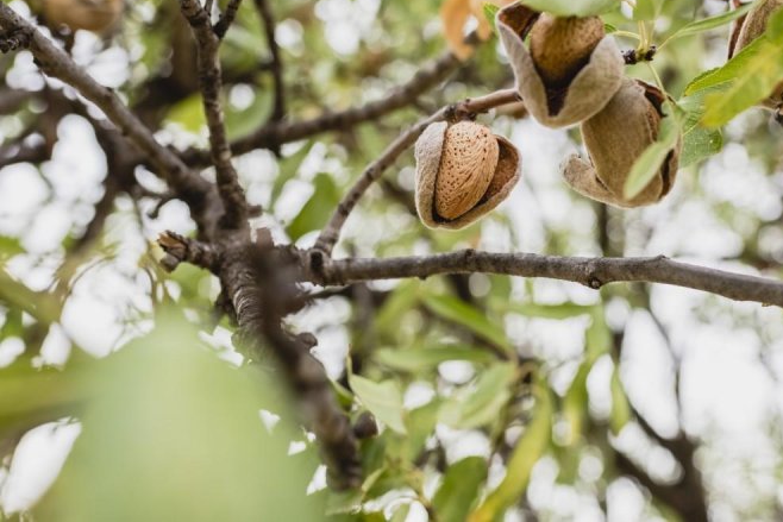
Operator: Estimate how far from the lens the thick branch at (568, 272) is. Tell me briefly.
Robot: 34.4 centimetres from the camera.
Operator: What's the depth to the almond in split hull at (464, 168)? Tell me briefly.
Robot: 36.5 centimetres from the camera.
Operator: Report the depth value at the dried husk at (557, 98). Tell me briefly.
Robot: 32.3 centimetres or so.
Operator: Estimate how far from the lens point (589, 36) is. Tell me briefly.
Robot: Close to 31.8 centimetres.
